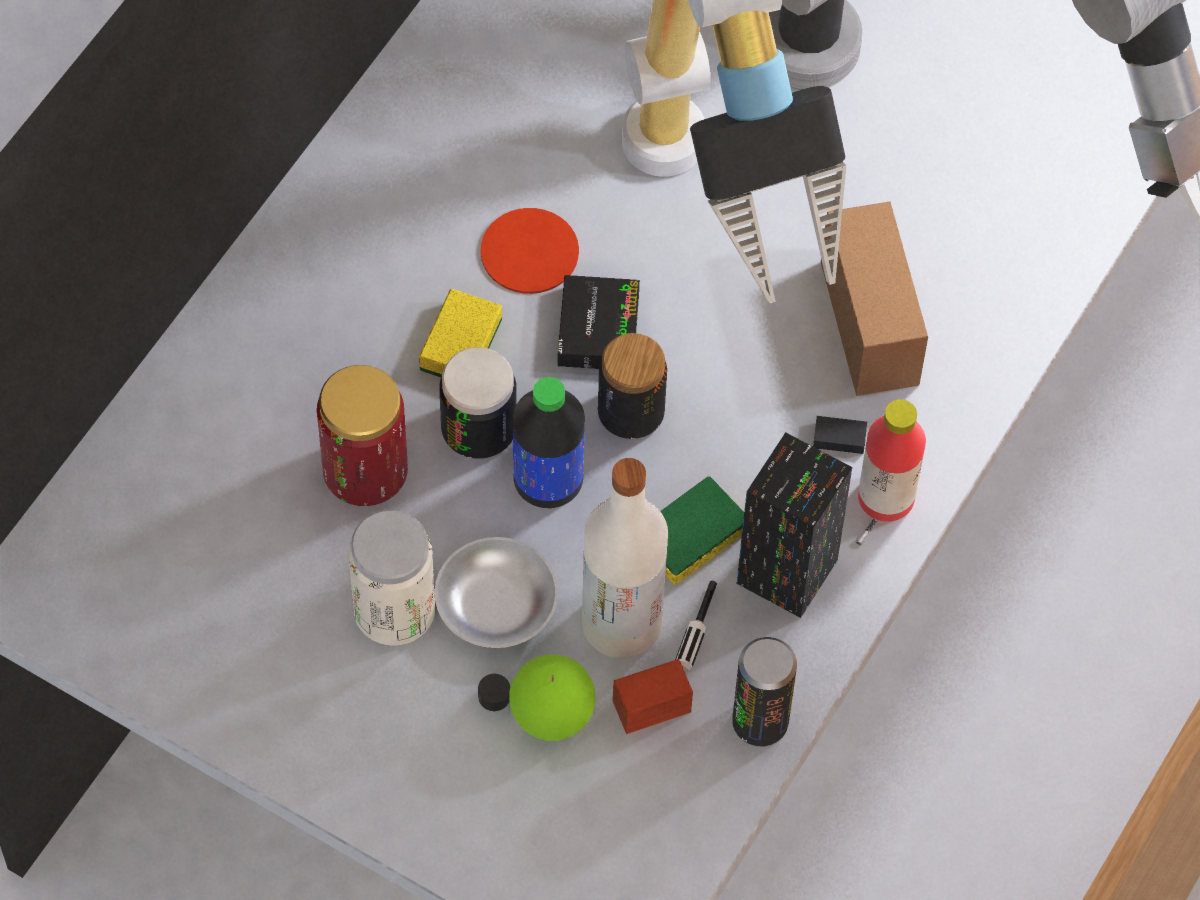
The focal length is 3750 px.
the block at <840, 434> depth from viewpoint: 365 centimeters
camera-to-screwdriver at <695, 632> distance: 355 centimeters
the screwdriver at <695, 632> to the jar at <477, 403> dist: 30 centimeters
